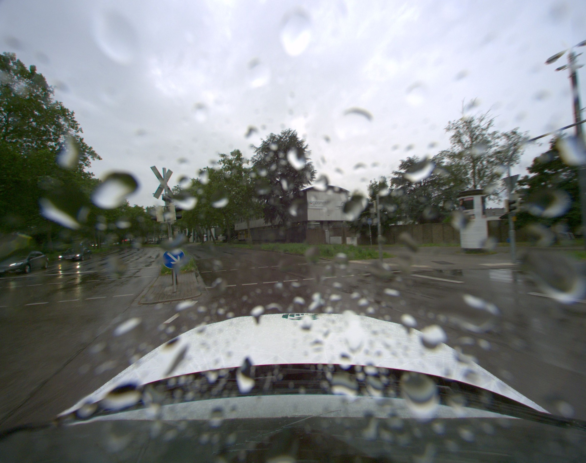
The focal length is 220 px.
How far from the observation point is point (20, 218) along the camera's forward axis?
24257mm

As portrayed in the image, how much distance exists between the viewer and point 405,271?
837 cm

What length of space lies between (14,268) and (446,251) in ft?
92.5

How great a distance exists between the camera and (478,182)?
1953 centimetres

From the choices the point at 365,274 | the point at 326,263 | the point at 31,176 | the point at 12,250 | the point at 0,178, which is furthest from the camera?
the point at 12,250

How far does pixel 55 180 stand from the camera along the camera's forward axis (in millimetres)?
18302

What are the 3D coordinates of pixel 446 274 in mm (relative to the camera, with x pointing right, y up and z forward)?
(5068, -1497, 7449)

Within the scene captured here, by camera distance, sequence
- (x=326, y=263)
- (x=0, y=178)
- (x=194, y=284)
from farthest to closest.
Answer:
(x=0, y=178) → (x=326, y=263) → (x=194, y=284)

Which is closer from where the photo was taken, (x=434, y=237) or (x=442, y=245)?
(x=442, y=245)

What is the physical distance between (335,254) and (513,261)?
8156mm

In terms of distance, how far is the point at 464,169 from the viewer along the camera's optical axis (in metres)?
18.7

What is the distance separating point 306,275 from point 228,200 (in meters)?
22.9

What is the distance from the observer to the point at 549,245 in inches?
680

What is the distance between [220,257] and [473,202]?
16204 millimetres

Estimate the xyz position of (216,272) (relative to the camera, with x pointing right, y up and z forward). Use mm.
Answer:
(-2469, -1276, 6718)

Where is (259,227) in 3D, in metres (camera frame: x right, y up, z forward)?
(-9.62, 0.60, 56.35)

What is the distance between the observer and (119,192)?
5710 cm

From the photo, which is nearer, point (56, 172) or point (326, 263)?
point (326, 263)

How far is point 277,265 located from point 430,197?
44208 mm

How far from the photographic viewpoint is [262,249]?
78.2 feet

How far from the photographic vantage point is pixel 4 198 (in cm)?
2242

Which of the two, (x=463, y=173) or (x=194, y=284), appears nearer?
(x=194, y=284)

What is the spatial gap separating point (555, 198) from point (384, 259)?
15898 mm
